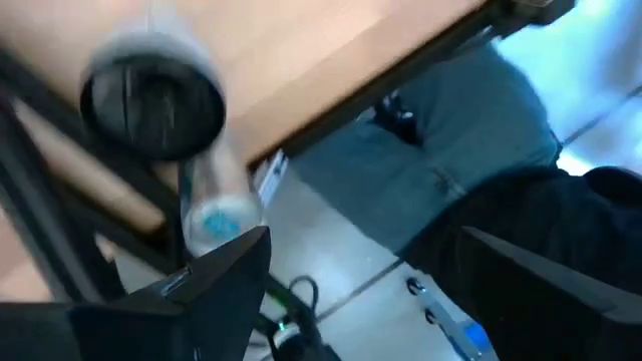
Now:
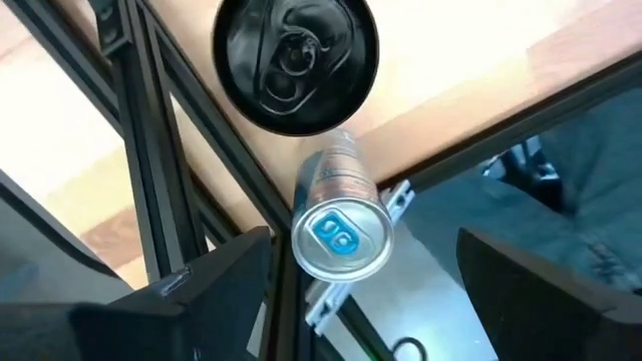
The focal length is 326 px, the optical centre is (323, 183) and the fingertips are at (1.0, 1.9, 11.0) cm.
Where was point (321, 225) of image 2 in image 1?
[205, 219]
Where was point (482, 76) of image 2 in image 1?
[332, 58]
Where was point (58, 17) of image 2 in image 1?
out of view
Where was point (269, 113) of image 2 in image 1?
[146, 149]
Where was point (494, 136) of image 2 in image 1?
[353, 102]
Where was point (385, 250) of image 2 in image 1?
[263, 221]
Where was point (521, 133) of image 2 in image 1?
[376, 94]
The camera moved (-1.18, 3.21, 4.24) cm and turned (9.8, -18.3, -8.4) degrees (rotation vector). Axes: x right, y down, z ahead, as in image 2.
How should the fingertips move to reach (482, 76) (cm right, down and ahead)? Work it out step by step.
In image 1: (332, 58)
Lens distortion: small
Without the rotation = (332, 58) rotated by (-9.8, 18.3, 8.4) degrees = (453, 123)
Disparity in y = 123 - 76 = 47 px
Pixels from centre = 123 - 183 = -60 px
Depth = (focal length * move down - pixels from centre * move ahead) / disparity = (326 * 3.21 - (-60) * 4.24) / 47 = (1046.46 - (-254.4)) / 47 = 1300.86 / 47 = 27.7 cm
Right of the camera = (x - centre x) * depth / focal length = (482 - 323) * 27.7 / 326 = 13.5 cm
Down from the camera = (y - centre y) * depth / focal length = (76 - 183) * 27.7 / 326 = -9.1 cm
Offset = (right, down, depth) - fingertips = (13.5, -9.1, 27.7) - (1.0, 1.9, 11.0) = (12.5, -11.0, 16.7) cm
If I closed now, would that point be between the fingertips? no
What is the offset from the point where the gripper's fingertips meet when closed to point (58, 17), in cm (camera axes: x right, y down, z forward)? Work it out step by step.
In image 1: out of view, so can't triangulate
Depth by eye: about 22.9 cm
Right of the camera: about -18.9 cm
Down from the camera: about -11.9 cm
Offset = (right, down, depth) - fingertips = (-18.9, -11.9, 22.9) - (1.0, 1.9, 11.0) = (-19.9, -13.8, 11.9) cm
If I closed now, would that point be between the fingertips? no
